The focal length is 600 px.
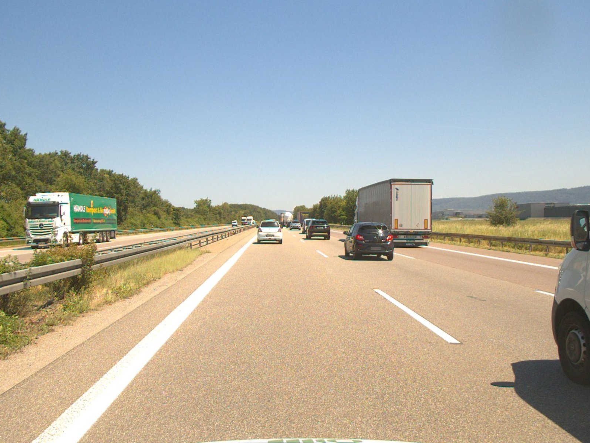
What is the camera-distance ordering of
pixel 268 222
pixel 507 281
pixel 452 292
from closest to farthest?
pixel 452 292 < pixel 507 281 < pixel 268 222

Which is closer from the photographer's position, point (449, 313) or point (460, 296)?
point (449, 313)

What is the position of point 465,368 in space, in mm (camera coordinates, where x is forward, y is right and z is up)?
(6270, 1780, -1469)

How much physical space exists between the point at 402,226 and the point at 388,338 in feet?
92.3

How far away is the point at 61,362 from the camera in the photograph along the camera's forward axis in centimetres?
636

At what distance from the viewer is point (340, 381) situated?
582 cm

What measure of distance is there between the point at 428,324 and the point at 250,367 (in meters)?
3.73

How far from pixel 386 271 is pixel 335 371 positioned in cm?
1307

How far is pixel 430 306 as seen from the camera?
1105 cm

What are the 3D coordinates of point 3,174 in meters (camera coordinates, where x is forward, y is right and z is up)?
(77.54, -38.32, 5.84)

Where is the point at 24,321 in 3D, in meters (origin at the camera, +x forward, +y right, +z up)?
(8.22, -3.77, -1.32)

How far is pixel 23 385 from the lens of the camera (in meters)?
5.43

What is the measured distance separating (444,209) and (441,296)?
78.3ft

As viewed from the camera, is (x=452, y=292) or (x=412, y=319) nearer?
(x=412, y=319)

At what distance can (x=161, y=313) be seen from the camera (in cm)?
971

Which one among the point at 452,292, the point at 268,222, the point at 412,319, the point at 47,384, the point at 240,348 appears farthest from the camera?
the point at 268,222

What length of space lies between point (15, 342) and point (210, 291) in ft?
19.1

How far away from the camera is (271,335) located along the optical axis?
8100 millimetres

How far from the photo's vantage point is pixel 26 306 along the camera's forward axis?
9744mm

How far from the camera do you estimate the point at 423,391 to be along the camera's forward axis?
17.9 feet

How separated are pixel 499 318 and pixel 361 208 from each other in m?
38.2

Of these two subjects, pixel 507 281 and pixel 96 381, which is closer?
pixel 96 381

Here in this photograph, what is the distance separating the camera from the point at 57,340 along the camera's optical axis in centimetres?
765
